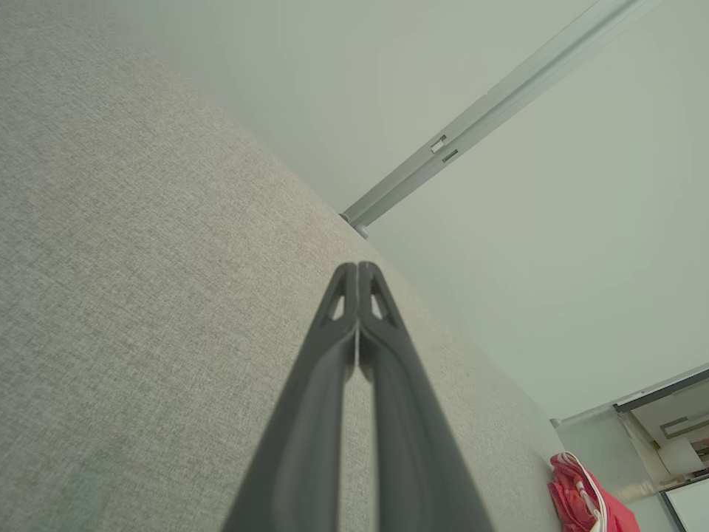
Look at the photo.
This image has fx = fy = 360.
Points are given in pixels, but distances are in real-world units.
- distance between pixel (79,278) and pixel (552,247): 35 inches.
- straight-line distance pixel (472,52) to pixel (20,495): 29 inches.
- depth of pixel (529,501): 16 inches.
